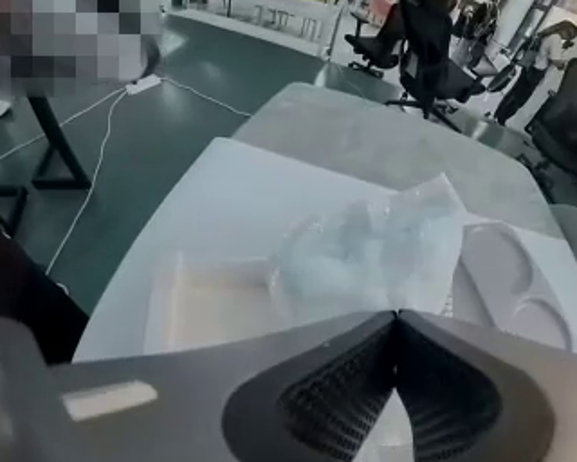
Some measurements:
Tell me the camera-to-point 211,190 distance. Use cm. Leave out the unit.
35.2

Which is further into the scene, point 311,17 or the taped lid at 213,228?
taped lid not found

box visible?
yes

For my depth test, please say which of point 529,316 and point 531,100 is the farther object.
point 531,100

